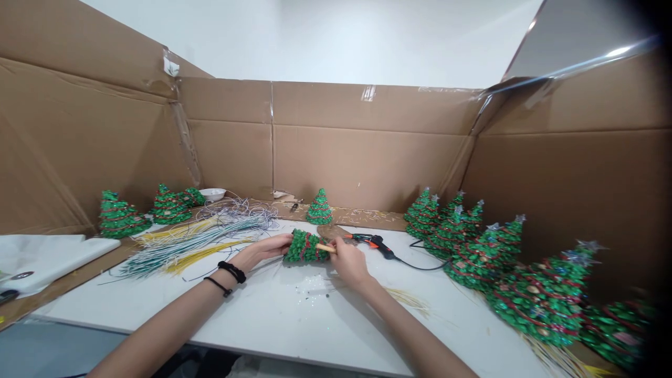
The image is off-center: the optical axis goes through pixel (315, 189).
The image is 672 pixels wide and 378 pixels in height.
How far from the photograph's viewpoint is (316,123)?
62.6 centimetres

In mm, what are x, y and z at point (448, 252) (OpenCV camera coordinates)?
(374, 235, 468)

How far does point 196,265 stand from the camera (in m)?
0.397

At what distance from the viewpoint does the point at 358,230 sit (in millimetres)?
600

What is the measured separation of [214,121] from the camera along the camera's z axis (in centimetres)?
63.8

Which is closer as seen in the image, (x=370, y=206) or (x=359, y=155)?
(x=359, y=155)

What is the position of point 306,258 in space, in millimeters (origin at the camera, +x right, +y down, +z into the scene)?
(-20, 217, 396)

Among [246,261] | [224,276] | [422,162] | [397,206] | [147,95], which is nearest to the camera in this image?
[224,276]

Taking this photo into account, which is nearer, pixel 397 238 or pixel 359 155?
pixel 397 238

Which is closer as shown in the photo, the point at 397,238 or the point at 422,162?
the point at 397,238

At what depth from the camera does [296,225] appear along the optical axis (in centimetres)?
60.5

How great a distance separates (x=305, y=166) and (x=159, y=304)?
2.066ft

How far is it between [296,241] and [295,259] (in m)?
0.057

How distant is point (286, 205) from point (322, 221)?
231mm

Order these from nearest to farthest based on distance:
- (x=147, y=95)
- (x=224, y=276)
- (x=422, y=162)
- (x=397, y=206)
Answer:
(x=224, y=276) → (x=147, y=95) → (x=422, y=162) → (x=397, y=206)

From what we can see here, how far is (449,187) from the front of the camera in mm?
703

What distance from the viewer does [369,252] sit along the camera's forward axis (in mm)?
485

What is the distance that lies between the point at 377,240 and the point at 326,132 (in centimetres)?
53.4

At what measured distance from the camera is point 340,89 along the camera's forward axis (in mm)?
561

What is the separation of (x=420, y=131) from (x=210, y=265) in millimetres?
844

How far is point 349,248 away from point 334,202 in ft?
1.433

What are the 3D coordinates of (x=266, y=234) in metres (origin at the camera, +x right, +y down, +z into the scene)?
(-0.154, 0.187, 0.523)

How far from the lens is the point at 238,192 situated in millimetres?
810
